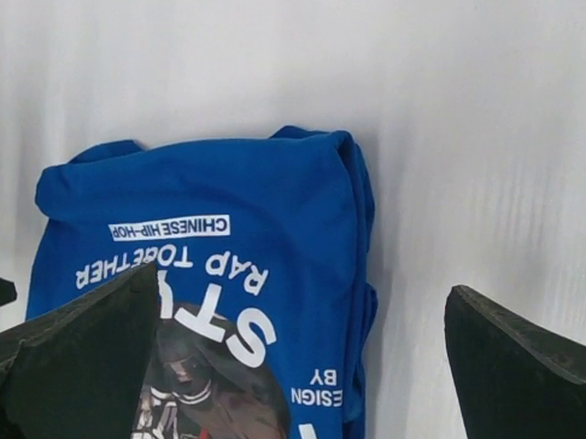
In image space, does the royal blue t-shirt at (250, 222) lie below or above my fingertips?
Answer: above
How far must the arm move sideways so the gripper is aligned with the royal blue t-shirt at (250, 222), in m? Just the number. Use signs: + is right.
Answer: -0.028
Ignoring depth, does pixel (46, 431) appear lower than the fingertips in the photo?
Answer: yes
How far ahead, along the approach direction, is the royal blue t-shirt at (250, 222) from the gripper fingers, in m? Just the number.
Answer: 0.109
